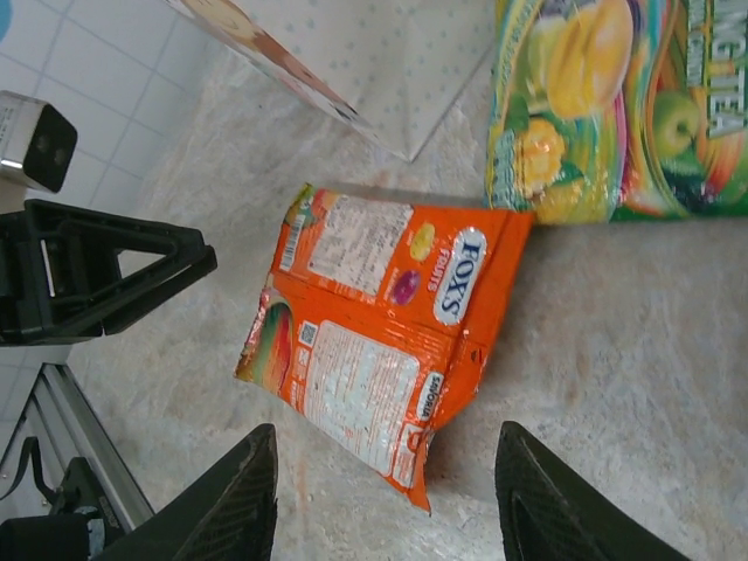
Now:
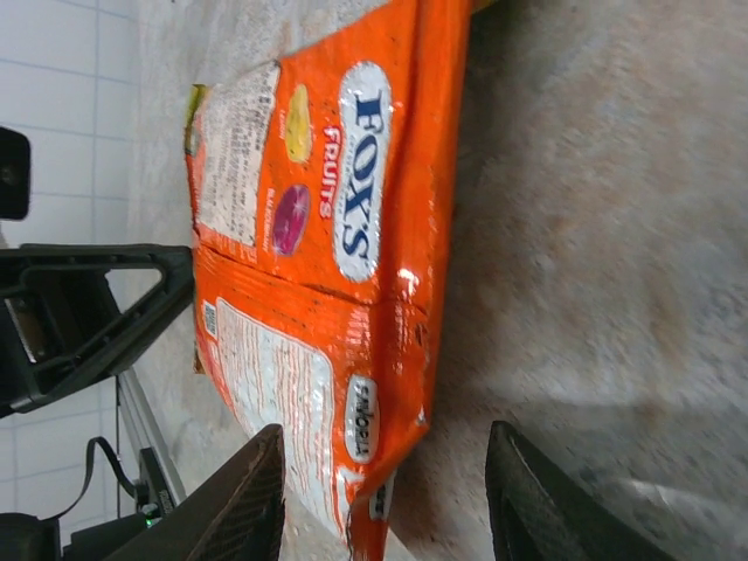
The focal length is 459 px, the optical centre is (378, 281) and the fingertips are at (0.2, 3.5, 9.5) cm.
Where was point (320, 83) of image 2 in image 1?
[443, 227]
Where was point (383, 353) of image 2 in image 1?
[452, 362]
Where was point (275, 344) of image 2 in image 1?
[378, 351]
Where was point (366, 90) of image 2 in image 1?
[472, 240]
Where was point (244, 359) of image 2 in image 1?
[343, 359]
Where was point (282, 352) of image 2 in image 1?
[382, 356]
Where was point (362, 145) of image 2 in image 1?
[463, 263]
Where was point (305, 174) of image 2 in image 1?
[420, 267]
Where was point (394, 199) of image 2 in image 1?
[477, 291]
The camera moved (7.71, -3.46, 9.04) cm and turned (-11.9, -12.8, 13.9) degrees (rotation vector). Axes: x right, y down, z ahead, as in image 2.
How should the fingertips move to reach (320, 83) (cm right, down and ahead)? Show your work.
Match in image 1: (443, 227)
Lens distortion: small
Corrected for the turn = (443, 227) rotated by (11.9, 12.8, -13.9) degrees = (529, 91)
Disparity in x = 529 - 320 = 209 px
Pixels from centre = 529 - 378 = 151 px
Depth = (focal length * move right - pixels from centre * move ahead) / disparity = (459 * 7.71 - 151 * 9.04) / 209 = (3538.89 - 1365.04) / 209 = 2173.85 / 209 = 10.4 cm
Right of the camera = (x - centre x) * depth / focal length = (320 - 378) * 10.4 / 459 = -1.3 cm
Down from the camera = (y - centre y) * depth / focal length = (83 - 281) * 10.4 / 459 = -4.5 cm
From the fingertips = (right, down, depth) - fingertips = (-1.3, -4.5, 10.4) - (0.2, 3.5, 9.5) = (-1.5, -8.0, 0.9) cm
Would the fingertips close on that exact spot? no
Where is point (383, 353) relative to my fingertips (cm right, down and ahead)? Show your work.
Match in image 1: (452, 362)
Lens distortion: small
Corrected for the turn = (452, 362) rotated by (11.9, 12.8, -13.9) degrees = (568, 234)
Disparity in x = 568 - 383 = 185 px
Pixels from centre = 568 - 378 = 190 px
Depth = (focal length * move right - pixels from centre * move ahead) / disparity = (459 * 7.71 - 190 * 9.04) / 185 = (3538.89 - 1717.6) / 185 = 1821.29 / 185 = 9.8 cm
Right of the camera = (x - centre x) * depth / focal length = (383 - 378) * 9.8 / 459 = 0.1 cm
Down from the camera = (y - centre y) * depth / focal length = (353 - 281) * 9.8 / 459 = 1.5 cm
From the fingertips = (right, down, depth) - fingertips = (0.1, 1.5, 9.8) - (0.2, 3.5, 9.5) = (-0.1, -2.0, 0.3) cm
Would the fingertips close on that exact spot? maybe
